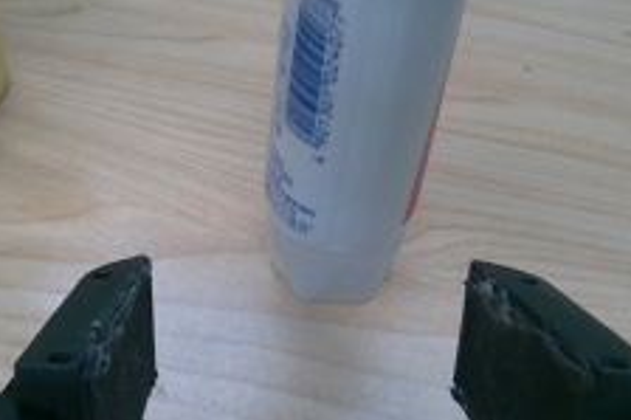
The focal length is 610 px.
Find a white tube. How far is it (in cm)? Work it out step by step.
Pixel: (359, 116)
Opposite edges: (273, 110), (433, 129)
Size in pixels = sqrt((433 - 273)**2 + (129 - 110)**2) = 161 px
Real size ~ 3.3 cm
Distance = focal length * real size / size in pixels = 610 * 3.3 / 161 = 12.5 cm
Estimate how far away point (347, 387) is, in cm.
15.8
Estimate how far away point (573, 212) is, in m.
0.19
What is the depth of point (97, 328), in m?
0.08
